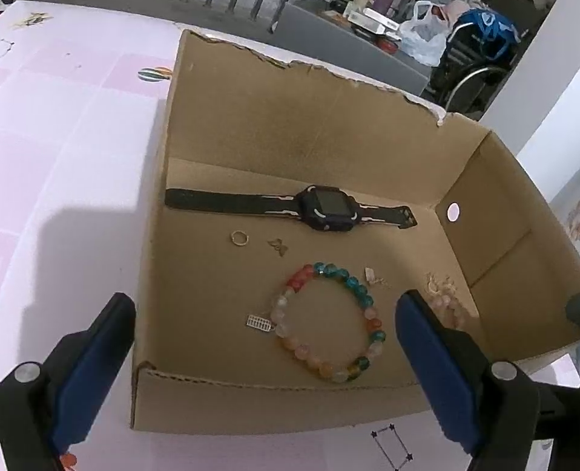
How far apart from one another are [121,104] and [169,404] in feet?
0.960

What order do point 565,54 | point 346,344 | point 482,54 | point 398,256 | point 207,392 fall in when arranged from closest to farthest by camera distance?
point 207,392
point 346,344
point 398,256
point 565,54
point 482,54

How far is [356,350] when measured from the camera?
0.245 metres

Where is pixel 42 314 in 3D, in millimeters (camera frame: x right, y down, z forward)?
(-139, 48, 174)

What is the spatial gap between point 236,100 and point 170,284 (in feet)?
0.451

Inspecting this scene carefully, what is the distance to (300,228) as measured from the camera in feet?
0.974

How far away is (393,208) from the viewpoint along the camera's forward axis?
1.172 feet

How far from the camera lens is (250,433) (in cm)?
17.9

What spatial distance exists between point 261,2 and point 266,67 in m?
2.127

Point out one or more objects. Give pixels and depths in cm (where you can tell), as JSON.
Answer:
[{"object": "thin gold ring", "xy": [239, 237]}, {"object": "paler pink-orange bead bracelet", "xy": [451, 299]}, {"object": "black strap", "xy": [315, 207], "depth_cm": 29.6}, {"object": "small silver charm", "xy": [258, 321], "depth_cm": 23.1}, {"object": "pink-and-white checked cloth", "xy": [36, 130], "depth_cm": 25.0}, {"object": "open brown cardboard box", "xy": [327, 124], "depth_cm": 28.2}]

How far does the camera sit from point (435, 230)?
370 millimetres

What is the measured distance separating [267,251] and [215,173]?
0.080 meters

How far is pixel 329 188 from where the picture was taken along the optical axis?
1.044 feet

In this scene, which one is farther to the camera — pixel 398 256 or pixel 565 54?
pixel 565 54

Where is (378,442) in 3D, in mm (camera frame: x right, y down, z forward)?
(57, 133, 206)

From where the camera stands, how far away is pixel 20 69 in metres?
0.286

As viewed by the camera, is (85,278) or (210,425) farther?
(85,278)

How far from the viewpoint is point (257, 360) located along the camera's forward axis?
0.214 meters
